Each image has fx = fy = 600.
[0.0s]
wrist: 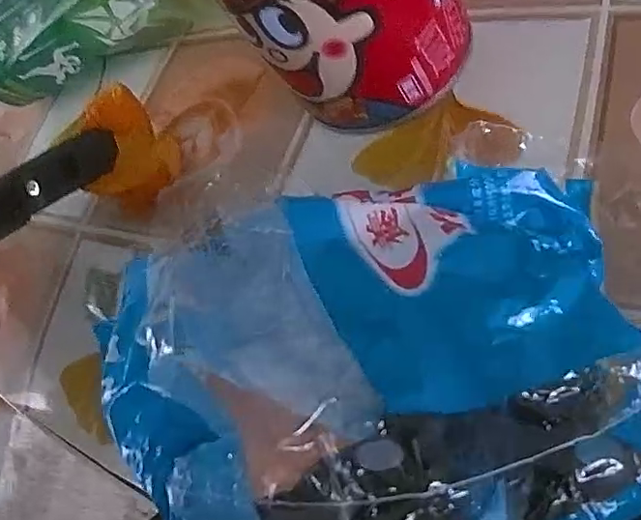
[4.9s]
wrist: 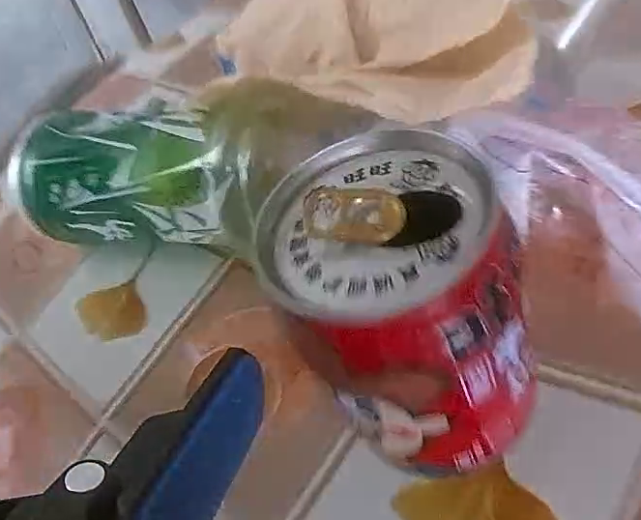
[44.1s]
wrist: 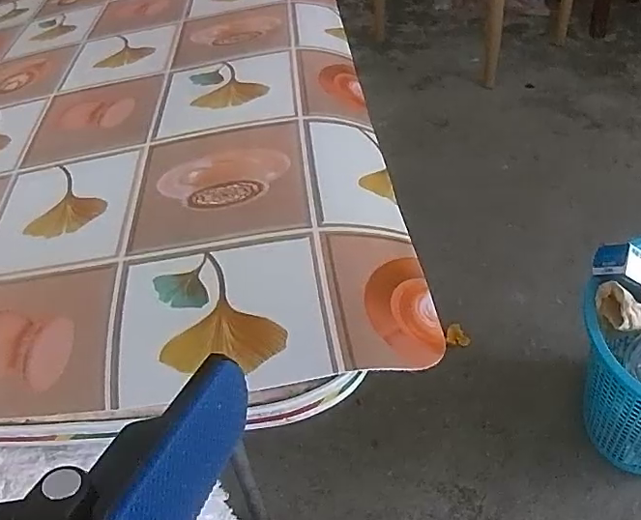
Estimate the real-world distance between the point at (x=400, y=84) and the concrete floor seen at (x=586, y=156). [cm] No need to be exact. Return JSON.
{"answer_cm": 46}
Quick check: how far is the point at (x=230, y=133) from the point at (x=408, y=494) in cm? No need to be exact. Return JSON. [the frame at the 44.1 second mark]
{"answer_cm": 50}
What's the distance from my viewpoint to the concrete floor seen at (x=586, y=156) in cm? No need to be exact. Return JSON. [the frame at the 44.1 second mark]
{"answer_cm": 105}
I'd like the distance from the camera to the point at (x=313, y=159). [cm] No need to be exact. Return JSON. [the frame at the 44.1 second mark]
{"answer_cm": 32}
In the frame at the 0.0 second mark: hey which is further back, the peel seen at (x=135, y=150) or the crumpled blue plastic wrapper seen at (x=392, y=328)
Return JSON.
{"answer": "peel"}
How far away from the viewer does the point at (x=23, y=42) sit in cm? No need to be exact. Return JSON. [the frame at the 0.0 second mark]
{"answer_cm": 26}
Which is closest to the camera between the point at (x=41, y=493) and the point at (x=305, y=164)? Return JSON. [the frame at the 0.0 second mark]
{"answer": "point at (x=305, y=164)"}
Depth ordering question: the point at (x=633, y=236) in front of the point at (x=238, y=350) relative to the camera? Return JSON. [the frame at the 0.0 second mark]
{"answer": false}
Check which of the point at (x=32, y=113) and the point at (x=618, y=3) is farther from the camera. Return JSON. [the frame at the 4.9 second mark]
{"answer": "point at (x=32, y=113)"}
